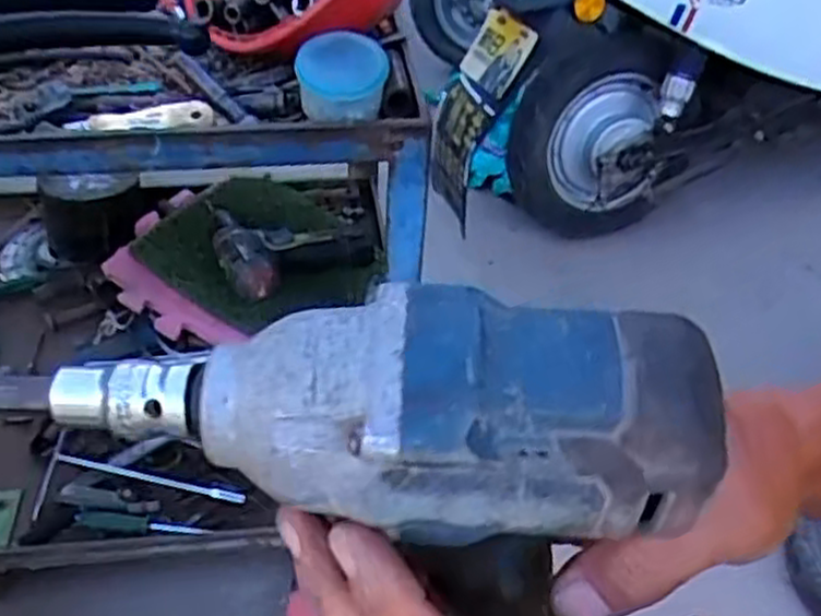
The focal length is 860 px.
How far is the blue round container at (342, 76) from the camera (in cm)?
75.0
